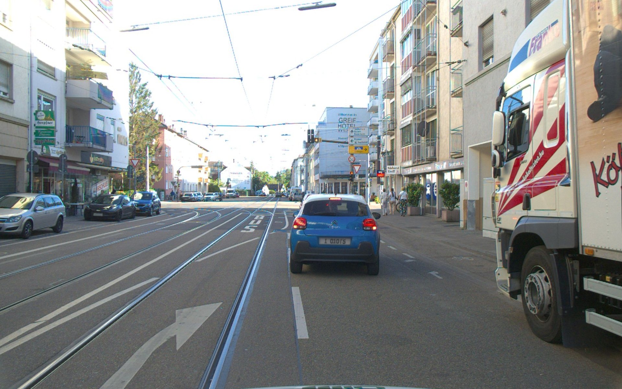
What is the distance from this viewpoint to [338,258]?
9225 mm

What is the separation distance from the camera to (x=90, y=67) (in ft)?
102

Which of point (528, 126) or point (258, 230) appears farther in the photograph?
point (258, 230)

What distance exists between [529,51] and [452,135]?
19.3 metres

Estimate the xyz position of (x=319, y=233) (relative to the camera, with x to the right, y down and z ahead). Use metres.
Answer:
(0.07, 0.72, 9.26)

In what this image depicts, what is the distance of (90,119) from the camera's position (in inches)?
1385

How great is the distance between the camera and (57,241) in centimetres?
1727

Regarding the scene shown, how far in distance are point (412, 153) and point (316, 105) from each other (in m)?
24.7

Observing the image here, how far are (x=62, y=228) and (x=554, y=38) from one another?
2058 cm

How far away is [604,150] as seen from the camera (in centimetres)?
436

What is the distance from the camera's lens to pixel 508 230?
6646 millimetres

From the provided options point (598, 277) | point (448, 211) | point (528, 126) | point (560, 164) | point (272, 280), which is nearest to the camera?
point (598, 277)

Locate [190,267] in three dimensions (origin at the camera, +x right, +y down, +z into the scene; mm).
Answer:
(-2510, 1458, 10482)

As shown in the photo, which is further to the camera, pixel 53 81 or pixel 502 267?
pixel 53 81

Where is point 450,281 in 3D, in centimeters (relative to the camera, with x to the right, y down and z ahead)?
(238, 152, 929)

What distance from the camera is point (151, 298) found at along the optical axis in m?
7.60

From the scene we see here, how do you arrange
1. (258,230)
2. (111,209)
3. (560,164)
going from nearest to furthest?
(560,164)
(258,230)
(111,209)

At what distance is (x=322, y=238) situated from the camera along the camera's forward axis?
9270 mm

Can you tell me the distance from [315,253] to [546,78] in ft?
15.9

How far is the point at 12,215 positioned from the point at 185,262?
10.4 m

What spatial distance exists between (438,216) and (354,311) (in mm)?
22617

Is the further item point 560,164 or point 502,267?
point 502,267

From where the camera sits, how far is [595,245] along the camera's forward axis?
454cm
